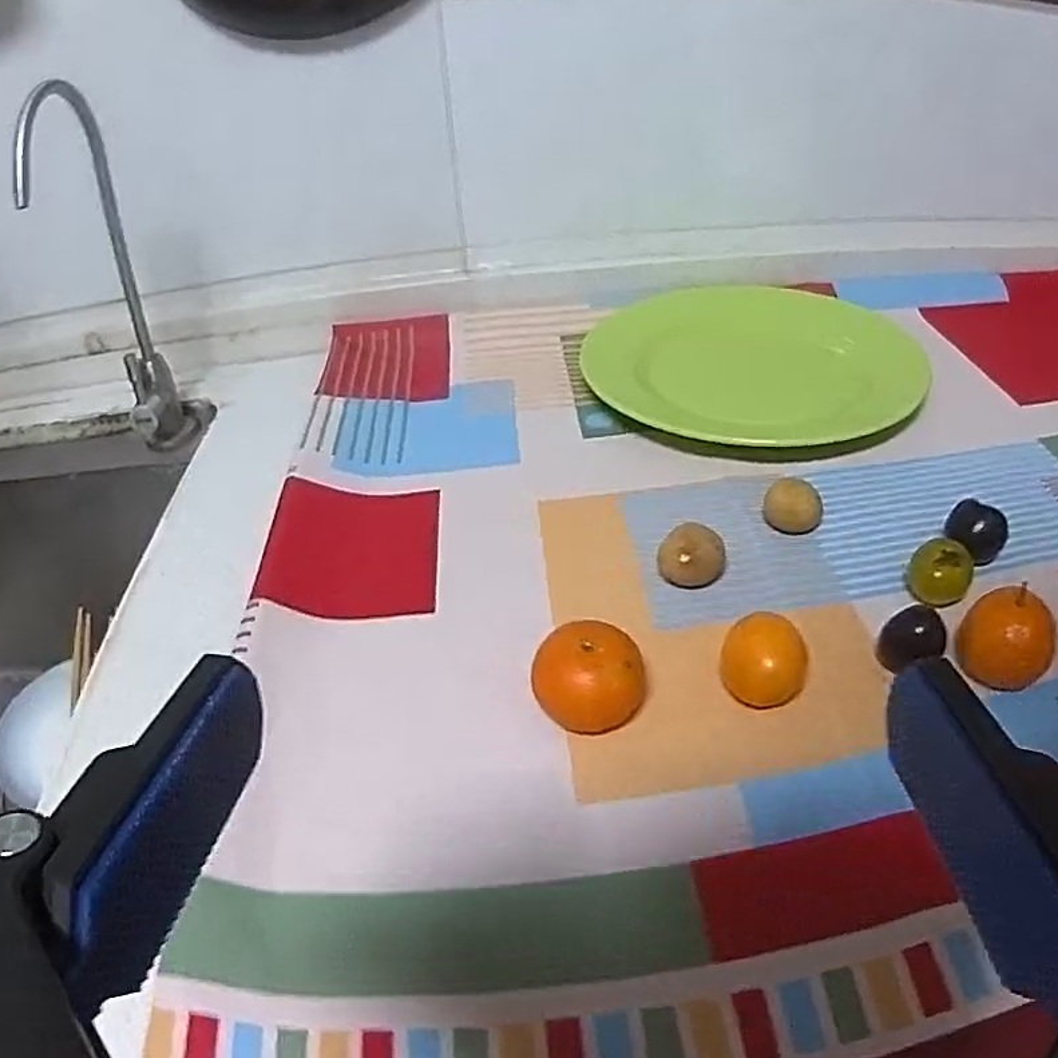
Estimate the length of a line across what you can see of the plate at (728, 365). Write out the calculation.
True size ~ 21.7 cm
Opposite edges: (581, 367), (930, 367)
Apparent size = 930 - 581 = 349 px
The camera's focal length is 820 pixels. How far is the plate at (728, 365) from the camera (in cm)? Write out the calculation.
Depth = focal length * true size / apparent size = 820 * 21.7 / 349 = 51.0 cm
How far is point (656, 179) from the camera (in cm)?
57.0
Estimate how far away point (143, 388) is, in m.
0.50
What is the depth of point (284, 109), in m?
0.51
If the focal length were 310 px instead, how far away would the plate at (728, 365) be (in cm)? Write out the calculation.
Depth = focal length * true size / apparent size = 310 * 21.7 / 349 = 19.3 cm
